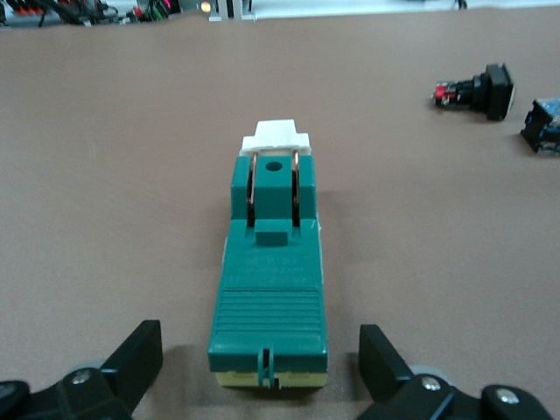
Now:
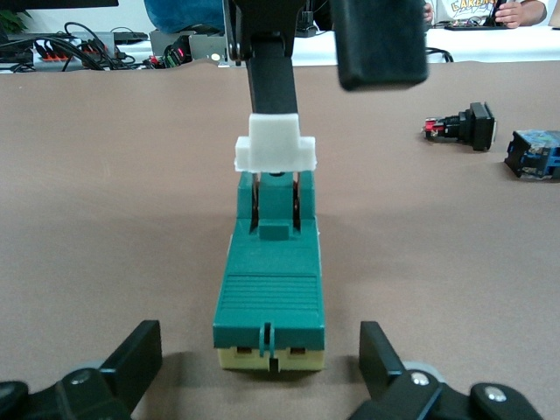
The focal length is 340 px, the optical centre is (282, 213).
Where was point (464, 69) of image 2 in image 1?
[479, 17]
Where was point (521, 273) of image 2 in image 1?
[534, 269]
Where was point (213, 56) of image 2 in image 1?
[202, 5]
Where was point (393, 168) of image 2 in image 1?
[400, 143]
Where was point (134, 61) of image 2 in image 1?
[117, 13]
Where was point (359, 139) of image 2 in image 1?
[363, 108]
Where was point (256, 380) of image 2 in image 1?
[256, 398]
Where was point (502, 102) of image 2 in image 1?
[520, 58]
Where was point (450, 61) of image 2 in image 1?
[463, 7]
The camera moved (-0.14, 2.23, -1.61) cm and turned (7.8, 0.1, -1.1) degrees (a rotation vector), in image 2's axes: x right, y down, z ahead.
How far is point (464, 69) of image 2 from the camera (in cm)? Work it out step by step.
In image 1: (479, 17)
Lens distortion: small
Corrected for the turn = (479, 17) rotated by (-7.8, -0.1, 1.1) degrees = (469, 78)
Shift in y = 78 - 69 = 9 px, too small to triangulate
Depth by eye: about 61.9 cm
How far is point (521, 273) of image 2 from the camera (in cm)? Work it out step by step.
In image 1: (534, 269)
Lens distortion: small
Corrected for the turn = (534, 269) rotated by (-7.8, -0.1, 1.1) degrees = (540, 323)
Shift in y = 323 - 273 = 50 px
Pixels from centre = 323 - 213 = 110 px
Depth = (focal length * move down - pixels from centre * move ahead) / shift = (340 * 2.23 - 110 * (-1.61)) / 50 = (758.2 - (-177.1)) / 50 = 935.3 / 50 = 18.7 cm
